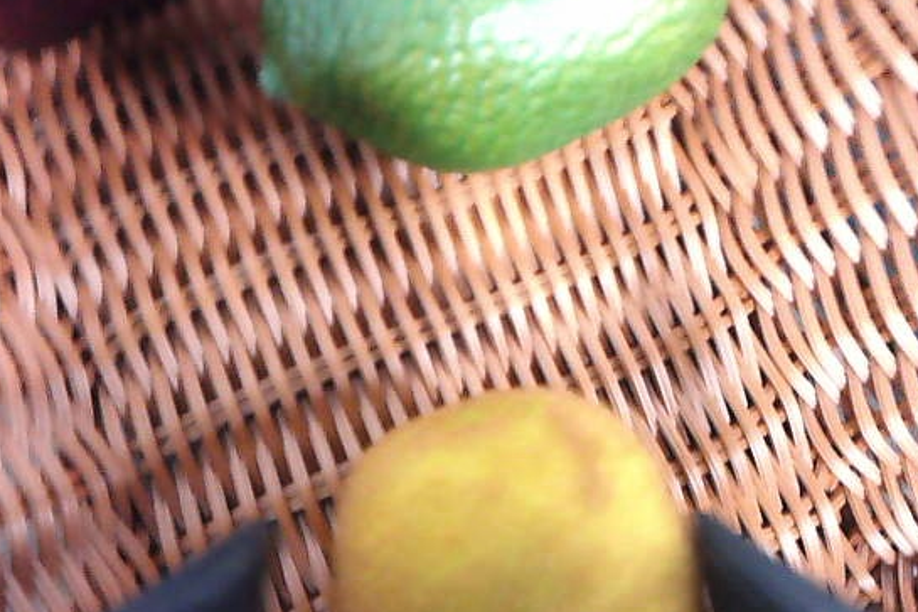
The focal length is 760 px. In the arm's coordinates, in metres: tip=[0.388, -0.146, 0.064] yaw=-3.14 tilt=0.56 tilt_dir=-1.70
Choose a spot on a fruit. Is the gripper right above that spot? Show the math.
Fruit: pixel (517, 607)
Going straight down, the gripper lands at: (490, 535)
Error right in the image ≈ 0.002 m
Error up in the image ≈ -0.008 m
Image right, in the arm's axes = (cos(yaw), sin(yaw)) = (cos(-3.14), sin(-3.14)) = (-1.000, -0.002)
Image up, in the arm's axes = (-sin(yaw), cos(yaw)) = (0.002, -1.000)
Move = error right · image right + error up · image up = 0.002 · (-1.000, -0.002) + (-0.008) · (0.002, -1.000) = (-0.002, 0.008) m
Goal = tip + move = (0.388, -0.146) + (-0.002, 0.008) = (0.386, -0.138) m
Length of the move = √((-0.002)² + 0.008²) = 0.008 m
Lined up (within 0.02 m)? 0.008 < 0.02, so yes
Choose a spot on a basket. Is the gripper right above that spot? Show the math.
Basket: pixel (199, 295)
Going straight down, the gripper lands at: (490, 535)
Error right in the image ≈ -0.054 m
Error up in the image ≈ 0.045 m
Image right, in the arm's axes = (cos(yaw), sin(yaw)) = (cos(-3.14), sin(-3.14)) = (-1.000, -0.002)
Image up, in the arm's axes = (-sin(yaw), cos(yaw)) = (0.002, -1.000)
Move = error right · image right + error up · image up = -0.054 · (-1.000, -0.002) + 0.045 · (0.002, -1.000) = (0.054, -0.045) m
Goal = tip + move = (0.388, -0.146) + (0.054, -0.045) = (0.442, -0.191) m
Length of the move = √(0.054² + (-0.045)²) = 0.070 m
Lined up (within 0.02 m)? 0.070 ≥ 0.02, so no
